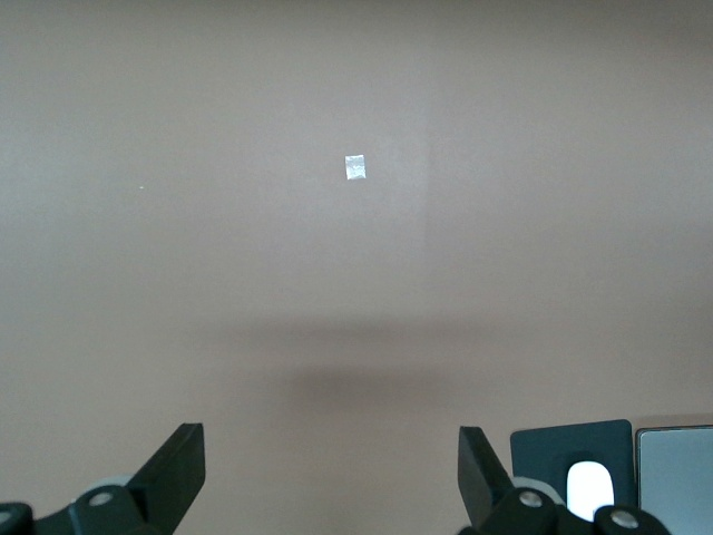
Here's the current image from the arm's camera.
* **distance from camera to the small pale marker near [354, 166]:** 549 mm
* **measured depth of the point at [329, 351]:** 573 mm
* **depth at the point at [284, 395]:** 580 mm
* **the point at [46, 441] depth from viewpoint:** 595 mm
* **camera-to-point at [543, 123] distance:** 538 mm
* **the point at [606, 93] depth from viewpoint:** 532 mm
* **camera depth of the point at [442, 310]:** 564 mm
